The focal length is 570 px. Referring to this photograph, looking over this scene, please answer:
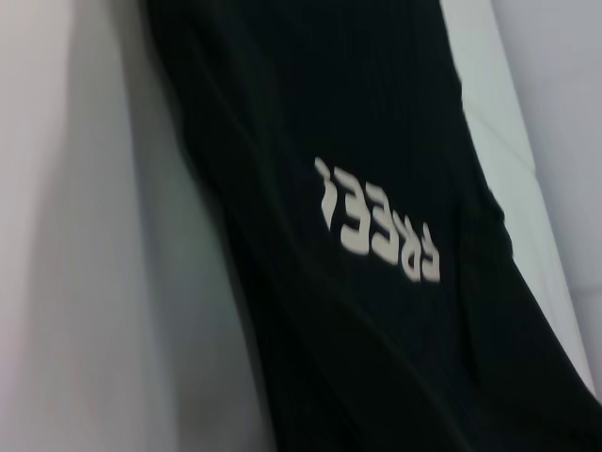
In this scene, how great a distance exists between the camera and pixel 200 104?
243 millimetres

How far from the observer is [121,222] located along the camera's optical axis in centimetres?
21.0

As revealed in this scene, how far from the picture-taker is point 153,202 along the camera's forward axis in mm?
225

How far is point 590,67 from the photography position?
968mm

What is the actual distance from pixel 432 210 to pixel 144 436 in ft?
1.141

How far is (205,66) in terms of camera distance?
0.802 ft

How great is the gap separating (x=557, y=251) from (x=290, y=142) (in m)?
0.732

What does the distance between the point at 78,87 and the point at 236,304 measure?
0.348 feet

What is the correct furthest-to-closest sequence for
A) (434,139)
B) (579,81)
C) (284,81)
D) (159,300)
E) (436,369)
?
(579,81) → (434,139) → (436,369) → (284,81) → (159,300)

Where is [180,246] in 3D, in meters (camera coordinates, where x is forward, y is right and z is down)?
(0.229, -0.046, 0.007)

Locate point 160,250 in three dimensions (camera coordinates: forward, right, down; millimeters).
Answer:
(220, -51, 8)

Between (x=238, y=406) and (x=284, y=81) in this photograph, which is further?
(x=284, y=81)

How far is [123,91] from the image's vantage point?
0.233m

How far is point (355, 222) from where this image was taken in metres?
0.351

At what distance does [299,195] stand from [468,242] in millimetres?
277

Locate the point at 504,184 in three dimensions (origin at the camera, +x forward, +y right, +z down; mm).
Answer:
(745, 271, -59)

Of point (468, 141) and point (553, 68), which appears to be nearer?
point (468, 141)

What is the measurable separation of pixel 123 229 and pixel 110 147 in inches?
1.29

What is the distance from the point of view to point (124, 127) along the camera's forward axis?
22.6 cm

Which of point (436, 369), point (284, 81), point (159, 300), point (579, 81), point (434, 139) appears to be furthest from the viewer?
point (579, 81)

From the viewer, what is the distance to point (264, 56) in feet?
1.076

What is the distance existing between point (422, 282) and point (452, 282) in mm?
67

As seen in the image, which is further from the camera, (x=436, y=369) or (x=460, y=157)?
(x=460, y=157)
